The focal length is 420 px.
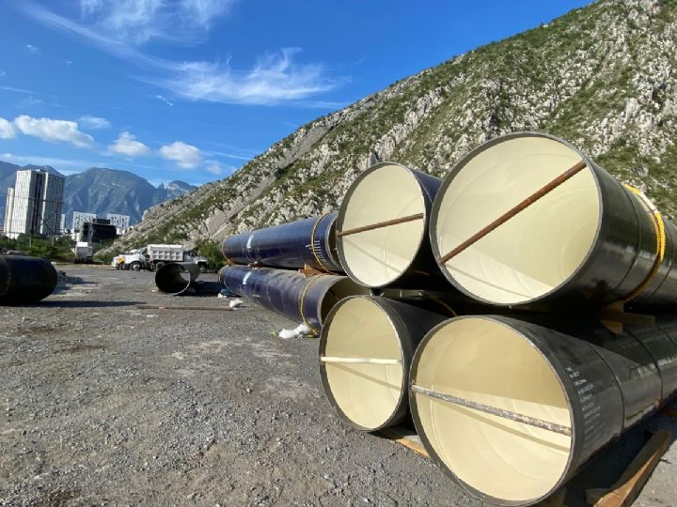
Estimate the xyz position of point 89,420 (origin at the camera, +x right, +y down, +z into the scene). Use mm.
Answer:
(-2689, 1809, 4705)

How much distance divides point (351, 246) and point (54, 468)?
4.09 meters

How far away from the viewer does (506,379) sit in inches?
160

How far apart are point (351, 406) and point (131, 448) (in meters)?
2.35

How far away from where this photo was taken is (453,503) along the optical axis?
3489 mm

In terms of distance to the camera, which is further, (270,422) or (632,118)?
(632,118)

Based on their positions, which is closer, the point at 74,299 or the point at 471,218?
the point at 471,218

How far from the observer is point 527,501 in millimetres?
3026

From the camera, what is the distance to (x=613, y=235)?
3.05m

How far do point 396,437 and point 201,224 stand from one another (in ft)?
197

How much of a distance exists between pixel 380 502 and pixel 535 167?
10.5 ft

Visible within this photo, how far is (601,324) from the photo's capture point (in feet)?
12.5

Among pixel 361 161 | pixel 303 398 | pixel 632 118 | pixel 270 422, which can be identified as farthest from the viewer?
pixel 361 161

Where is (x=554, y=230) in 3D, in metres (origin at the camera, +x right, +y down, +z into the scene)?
(2.26, -0.24, 4.35)

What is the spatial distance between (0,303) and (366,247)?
1150 cm

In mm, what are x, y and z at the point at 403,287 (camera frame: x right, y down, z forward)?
(816, 423, 5220)

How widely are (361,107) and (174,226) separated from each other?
34.3 m

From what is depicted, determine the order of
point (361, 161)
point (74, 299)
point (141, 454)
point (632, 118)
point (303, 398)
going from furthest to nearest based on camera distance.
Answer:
point (361, 161) > point (632, 118) > point (74, 299) > point (303, 398) > point (141, 454)

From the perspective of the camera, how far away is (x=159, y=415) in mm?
4931

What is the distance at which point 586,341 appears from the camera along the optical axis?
339cm

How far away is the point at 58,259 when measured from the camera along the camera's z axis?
40712 mm

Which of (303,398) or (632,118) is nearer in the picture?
(303,398)

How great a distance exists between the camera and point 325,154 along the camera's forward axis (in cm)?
5597
